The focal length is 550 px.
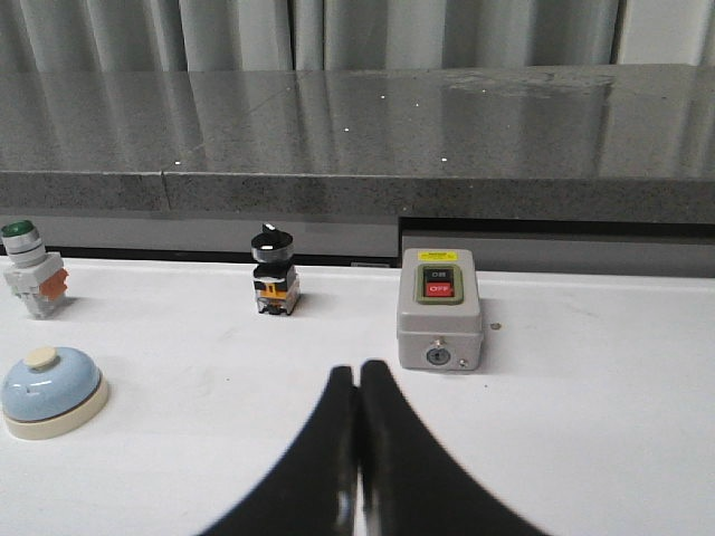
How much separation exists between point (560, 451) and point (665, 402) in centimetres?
8.9

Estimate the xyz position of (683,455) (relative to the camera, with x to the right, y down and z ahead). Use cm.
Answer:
(19.2, 11.6, 32.3)

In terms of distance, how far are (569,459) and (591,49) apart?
90.0 centimetres

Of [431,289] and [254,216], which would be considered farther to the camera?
[254,216]

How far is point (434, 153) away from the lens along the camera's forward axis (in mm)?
549

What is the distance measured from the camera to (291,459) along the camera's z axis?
77mm

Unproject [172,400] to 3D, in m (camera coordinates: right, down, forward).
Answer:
(-0.125, 0.100, 0.383)

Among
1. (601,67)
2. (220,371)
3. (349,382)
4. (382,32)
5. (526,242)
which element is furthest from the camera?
(382,32)

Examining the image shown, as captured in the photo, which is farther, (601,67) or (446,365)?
(601,67)

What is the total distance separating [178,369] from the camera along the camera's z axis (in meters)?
0.414

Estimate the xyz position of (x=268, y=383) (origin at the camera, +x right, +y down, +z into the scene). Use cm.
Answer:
(-6.1, 9.2, 39.5)

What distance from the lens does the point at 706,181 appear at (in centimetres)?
44.8

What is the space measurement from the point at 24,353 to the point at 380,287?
297 mm

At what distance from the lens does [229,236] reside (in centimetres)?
55.4

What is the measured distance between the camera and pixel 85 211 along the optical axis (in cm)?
55.7

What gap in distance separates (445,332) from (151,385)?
213mm

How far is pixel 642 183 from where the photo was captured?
17.95 inches

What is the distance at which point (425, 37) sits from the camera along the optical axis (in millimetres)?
1057

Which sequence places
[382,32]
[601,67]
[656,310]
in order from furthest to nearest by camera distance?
[382,32] → [601,67] → [656,310]

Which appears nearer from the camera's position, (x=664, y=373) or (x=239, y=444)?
(x=239, y=444)

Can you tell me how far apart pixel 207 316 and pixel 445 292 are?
0.687ft

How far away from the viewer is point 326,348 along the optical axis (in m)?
0.429
